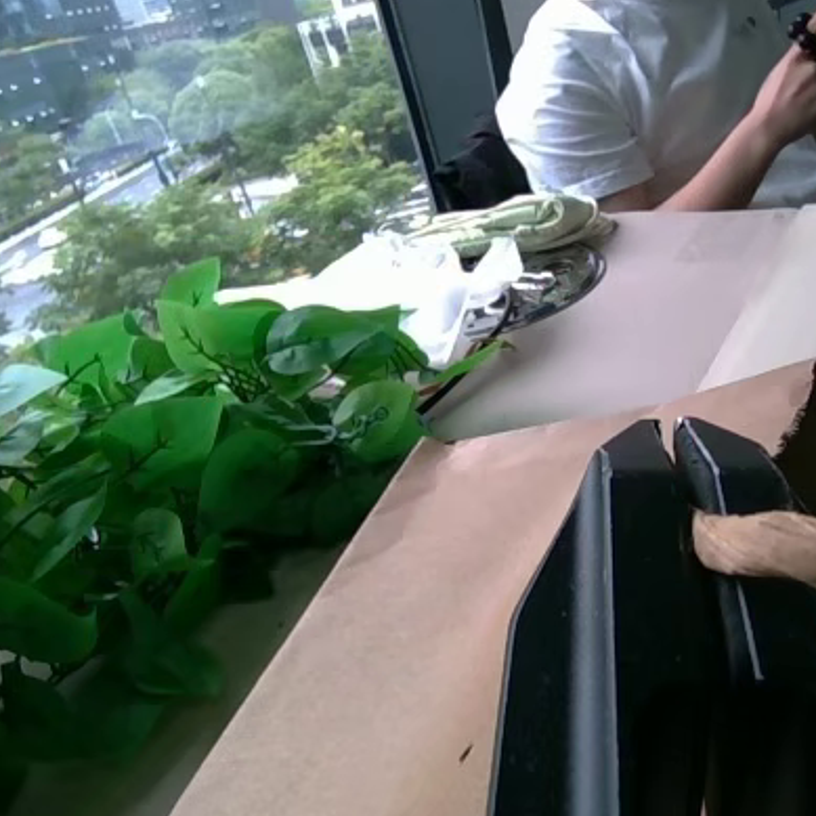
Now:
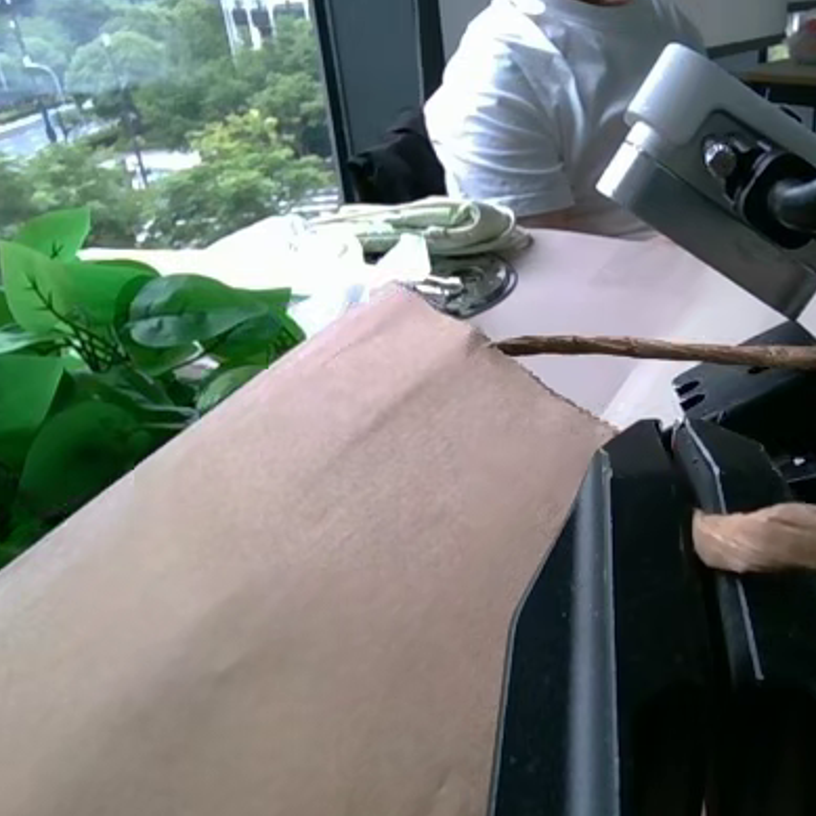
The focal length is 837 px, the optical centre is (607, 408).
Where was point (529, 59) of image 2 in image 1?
[588, 43]
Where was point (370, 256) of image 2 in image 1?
[466, 262]
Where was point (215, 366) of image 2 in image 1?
[342, 384]
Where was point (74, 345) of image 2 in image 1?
[224, 380]
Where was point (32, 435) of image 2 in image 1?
[203, 463]
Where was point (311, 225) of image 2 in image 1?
[409, 239]
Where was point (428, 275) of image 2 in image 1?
[522, 273]
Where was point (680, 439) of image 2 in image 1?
on the gripper
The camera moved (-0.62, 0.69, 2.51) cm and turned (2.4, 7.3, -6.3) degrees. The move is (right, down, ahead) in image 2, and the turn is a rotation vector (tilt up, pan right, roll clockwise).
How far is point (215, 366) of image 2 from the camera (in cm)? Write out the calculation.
Same point in image 1: (342, 384)
Lens distortion: small
Without the rotation = (342, 384) rotated by (-2.4, -7.3, 6.3) degrees = (222, 382)
Shift in y = 382 - 366 = 16 px
Pixels from centre = 382 - 408 = -26 px
Depth = (focal length · move down - pixels from centre · move ahead) / shift = (837 · 0.69 - (-26) · 2.51) / 16 = (577.53 - (-65.26)) / 16 = 642.79 / 16 = 40.2 cm
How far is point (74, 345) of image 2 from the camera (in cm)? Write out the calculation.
Same point in image 1: (224, 380)
Lens distortion: too large to triangulate
Depth by eye ≈ 36.4 cm
